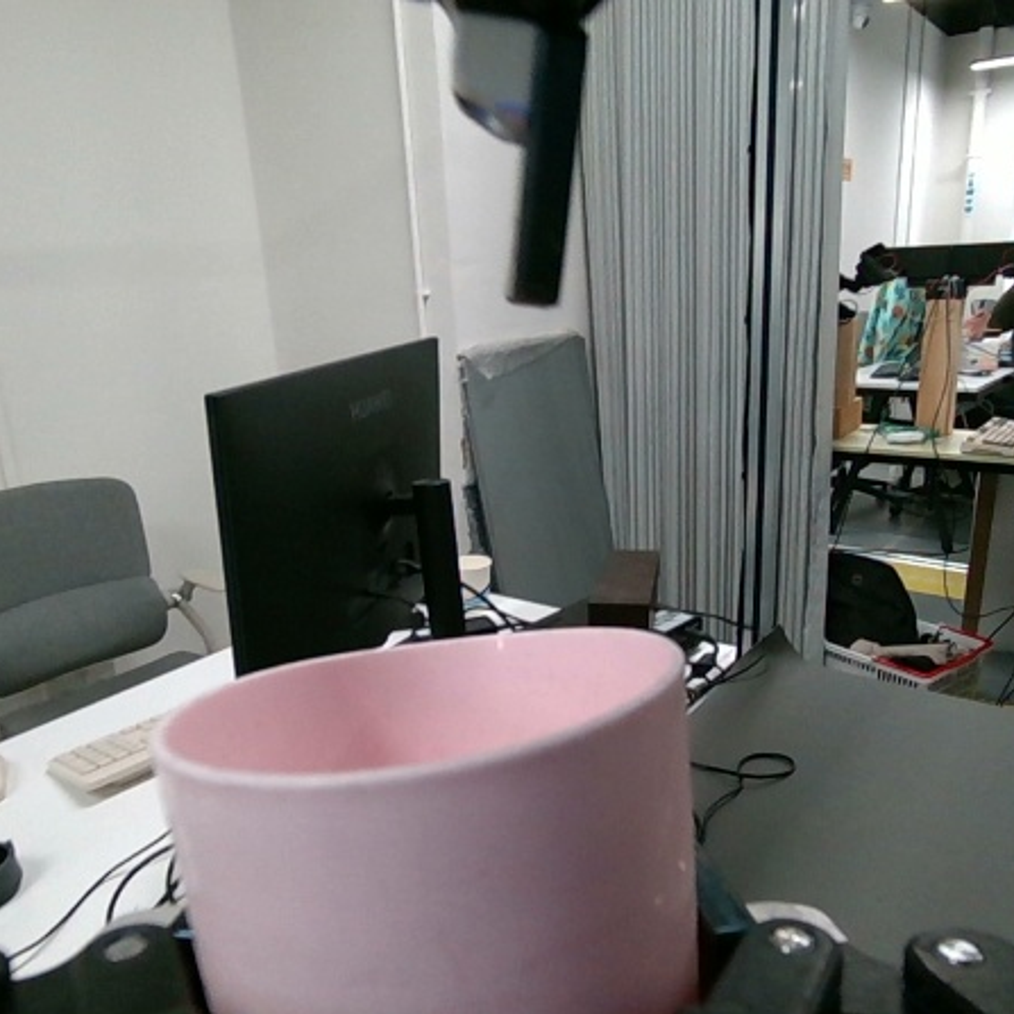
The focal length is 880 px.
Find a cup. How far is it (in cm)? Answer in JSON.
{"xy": [441, 851], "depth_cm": 9.1}
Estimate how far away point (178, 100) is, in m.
2.307
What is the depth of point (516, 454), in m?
2.390
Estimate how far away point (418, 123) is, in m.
2.106
